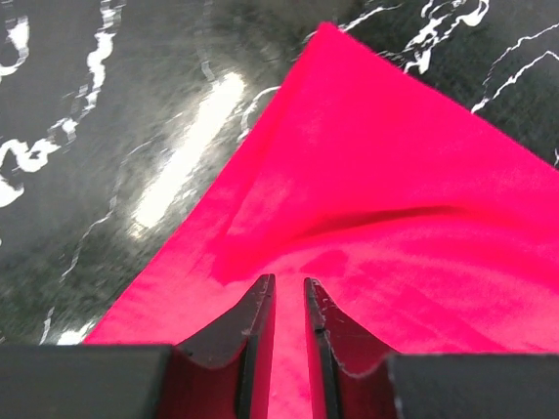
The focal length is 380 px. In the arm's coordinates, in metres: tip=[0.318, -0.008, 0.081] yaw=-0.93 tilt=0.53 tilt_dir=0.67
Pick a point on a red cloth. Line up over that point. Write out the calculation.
Red cloth: at (365, 186)
Spot straight below the gripper: (293, 232)
Offset right in the image ~ 0.038 m
Offset up in the image ~ 0.027 m
Image right, in the arm's axes = (cos(yaw), sin(yaw)) = (cos(-0.93), sin(-0.93)) = (0.598, -0.802)
Image up, in the arm's axes = (-sin(yaw), cos(yaw)) = (0.802, 0.598)
Move = offset right * image right + offset up * image up = 0.038 * (0.598, -0.802) + 0.027 * (0.802, 0.598) = (0.044, -0.014) m
Goal = tip + move = (0.318, -0.008) + (0.044, -0.014) = (0.362, -0.022) m
Length of the move = sqrt(0.044**2 + (-0.014)**2) = 0.046 m
Already lined up (within 0.02 m)? 0.046 >= 0.02, so no
